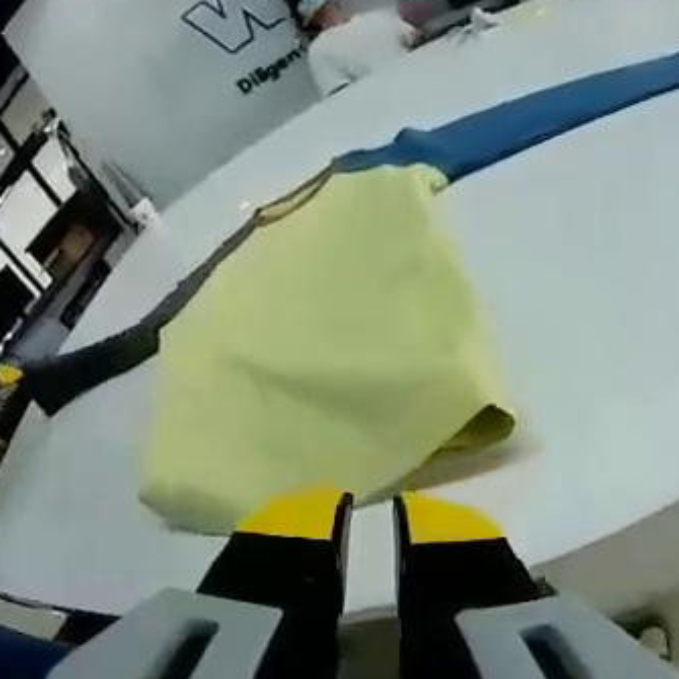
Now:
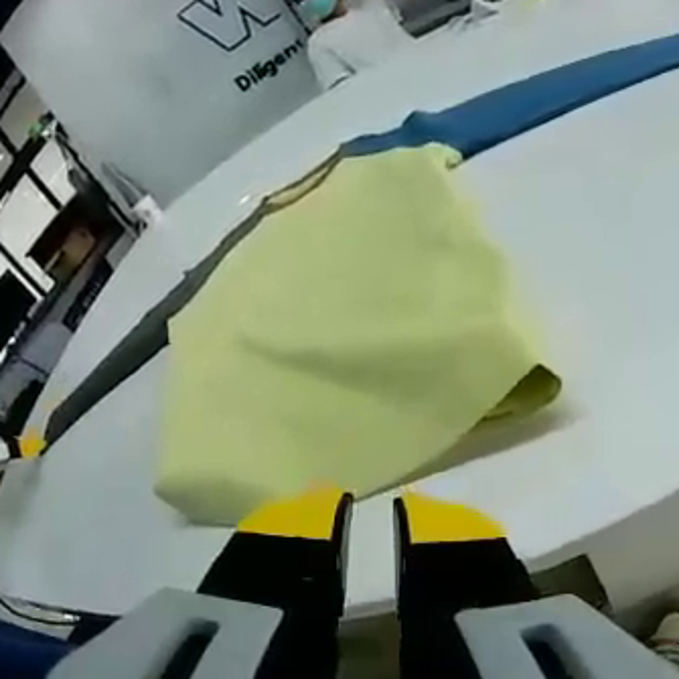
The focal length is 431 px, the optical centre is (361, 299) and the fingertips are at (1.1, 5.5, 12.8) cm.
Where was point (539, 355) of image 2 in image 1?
[495, 392]
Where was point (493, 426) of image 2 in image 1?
[446, 458]
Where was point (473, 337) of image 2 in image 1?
[437, 369]
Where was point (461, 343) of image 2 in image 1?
[426, 374]
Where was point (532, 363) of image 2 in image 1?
[485, 402]
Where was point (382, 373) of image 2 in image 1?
[353, 398]
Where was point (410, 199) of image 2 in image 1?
[393, 222]
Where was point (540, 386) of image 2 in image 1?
[493, 423]
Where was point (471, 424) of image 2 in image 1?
[427, 454]
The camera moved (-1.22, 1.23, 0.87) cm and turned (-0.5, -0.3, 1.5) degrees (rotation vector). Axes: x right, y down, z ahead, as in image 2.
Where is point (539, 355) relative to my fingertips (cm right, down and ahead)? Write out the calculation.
Match in image 1: (495, 392)
Lens distortion: too large to triangulate
Depth ~ 14.0 cm
Right of the camera ~ 6.2 cm
Down from the camera ~ 1.9 cm
From the fingertips = (right, down, depth) - fingertips = (6.2, 1.9, 14.0) - (1.1, 5.5, 12.8) = (5.1, -3.6, 1.2) cm
Is that point where the fingertips would close? no
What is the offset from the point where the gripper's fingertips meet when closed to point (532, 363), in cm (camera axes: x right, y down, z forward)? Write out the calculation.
Match in image 1: (485, 402)
Lens distortion: too large to triangulate
Depth ~ 13.8 cm
Right of the camera ~ 5.8 cm
Down from the camera ~ 2.2 cm
From the fingertips = (right, down, depth) - fingertips = (5.8, 2.2, 13.8) - (1.1, 5.5, 12.8) = (4.7, -3.3, 1.0) cm
Is that point where the fingertips would close? no
